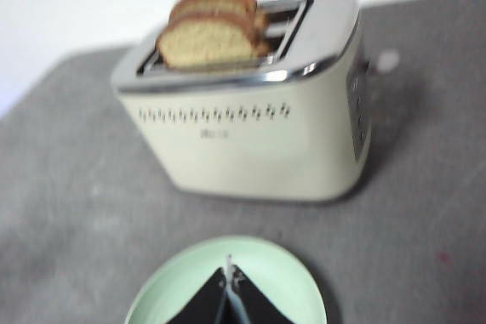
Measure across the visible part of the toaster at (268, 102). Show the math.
Real size ≈ 24.3 cm
Edges: (127, 112), (366, 96)
Size in pixels = √((366 − 127)² + (112 − 96)²) = 240 px
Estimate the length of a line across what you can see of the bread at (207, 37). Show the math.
Real size ≈ 9.9 cm
Edges: (157, 44), (256, 32)
Size in pixels = √((256 − 157)² + (44 − 32)²) = 100 px
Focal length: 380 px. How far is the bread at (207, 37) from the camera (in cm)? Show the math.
Depth = focal length × real size / size in pixels = 380 × 9.9 / 100 = 37.6 cm
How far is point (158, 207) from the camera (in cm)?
52.0
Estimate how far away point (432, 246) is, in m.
0.36
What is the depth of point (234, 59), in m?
0.35
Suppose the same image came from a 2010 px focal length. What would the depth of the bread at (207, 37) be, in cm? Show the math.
Depth = focal length × real size / size in pixels = 2010 × 9.9 / 100 = 199.0 cm
